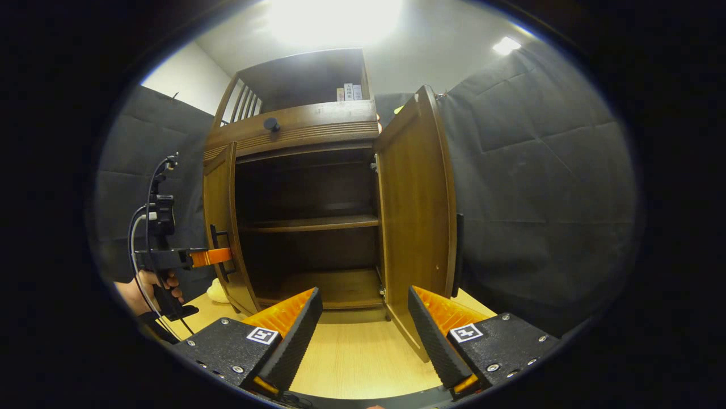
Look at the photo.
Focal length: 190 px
Question: Depth estimate for the point at <475, 253>, please. [m] Return JSON.
Answer: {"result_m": 0.877}

Question: In this picture, how far from the camera is the shelf at <312, 223>, in m? Return JSON.
Answer: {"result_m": 0.505}

Question: Work out how far the shoe cabinet at <306, 187> is from the camera's viewpoint. [m] Return JSON.
Answer: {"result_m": 0.800}

Question: What is the distance between the camera and the point at <252, 216>, in m? Return JSON.
Answer: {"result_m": 0.727}

